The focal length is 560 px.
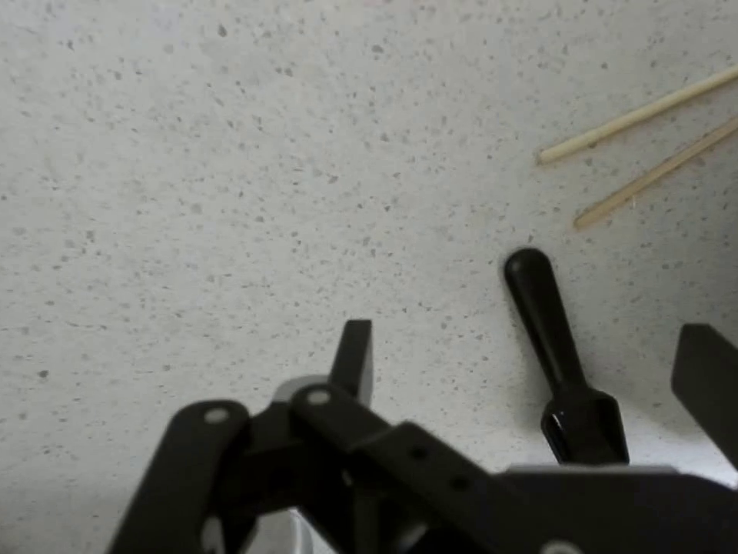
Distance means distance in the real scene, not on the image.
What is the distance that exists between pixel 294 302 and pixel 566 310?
0.149m

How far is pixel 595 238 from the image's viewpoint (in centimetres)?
28.4

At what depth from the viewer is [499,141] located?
26.2cm

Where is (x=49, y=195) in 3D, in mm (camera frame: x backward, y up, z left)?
(-281, 39, 150)

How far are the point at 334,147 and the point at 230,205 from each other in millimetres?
59

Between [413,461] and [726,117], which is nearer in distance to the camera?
[413,461]

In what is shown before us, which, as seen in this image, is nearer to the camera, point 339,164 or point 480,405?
point 339,164

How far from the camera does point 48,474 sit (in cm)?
36.4

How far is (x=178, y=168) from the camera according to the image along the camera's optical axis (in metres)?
0.273

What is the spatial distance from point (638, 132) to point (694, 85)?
0.030m

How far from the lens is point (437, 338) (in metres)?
0.314

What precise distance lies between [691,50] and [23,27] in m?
0.286

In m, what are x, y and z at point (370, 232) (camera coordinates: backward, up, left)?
(-0.286, 0.022, -0.001)

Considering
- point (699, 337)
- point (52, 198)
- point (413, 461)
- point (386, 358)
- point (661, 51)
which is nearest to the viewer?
point (413, 461)

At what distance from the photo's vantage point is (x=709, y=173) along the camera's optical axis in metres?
0.266

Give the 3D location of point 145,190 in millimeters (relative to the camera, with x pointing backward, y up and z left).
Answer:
(-279, 41, 106)

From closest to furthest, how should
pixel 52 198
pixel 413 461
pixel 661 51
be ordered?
pixel 413 461 < pixel 661 51 < pixel 52 198

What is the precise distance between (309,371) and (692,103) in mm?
240

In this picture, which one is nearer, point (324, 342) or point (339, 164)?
point (339, 164)

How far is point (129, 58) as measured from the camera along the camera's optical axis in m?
0.252

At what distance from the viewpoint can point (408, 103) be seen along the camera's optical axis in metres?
0.256

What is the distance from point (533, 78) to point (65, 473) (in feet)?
1.159

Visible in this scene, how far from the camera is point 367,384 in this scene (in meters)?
0.145
